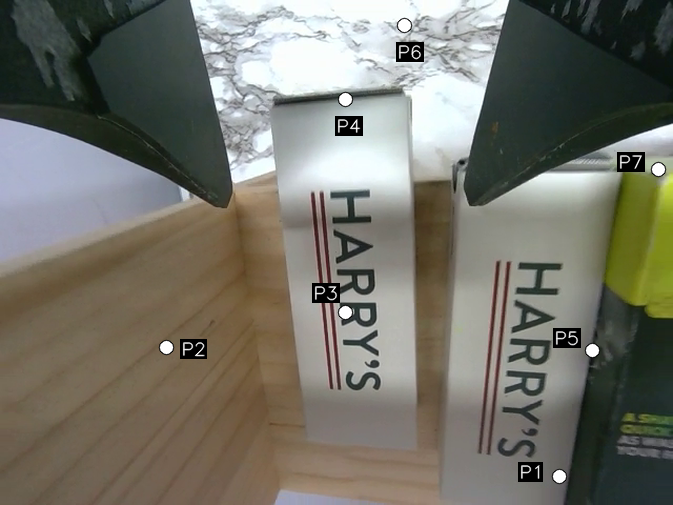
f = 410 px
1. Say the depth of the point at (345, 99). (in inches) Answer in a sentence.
The distance between the lens and the point at (345, 99) is 6.3 inches.
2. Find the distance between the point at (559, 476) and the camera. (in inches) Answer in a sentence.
The point at (559, 476) appears at a camera distance of 7.3 inches.
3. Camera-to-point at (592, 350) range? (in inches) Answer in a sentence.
Seen from the camera, the point at (592, 350) lies at a depth of 6.5 inches.
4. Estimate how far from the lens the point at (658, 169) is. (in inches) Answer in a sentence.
The scene depth at the point at (658, 169) is 5.3 inches.
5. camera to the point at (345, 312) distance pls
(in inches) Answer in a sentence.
The estimated depth of the point at (345, 312) from the camera is 7.3 inches.
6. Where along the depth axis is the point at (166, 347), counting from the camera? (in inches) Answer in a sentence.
The point at (166, 347) appears at a camera distance of 6.3 inches.
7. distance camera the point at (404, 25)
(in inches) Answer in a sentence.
In camera coordinates, the point at (404, 25) has a depth of 14.4 inches.
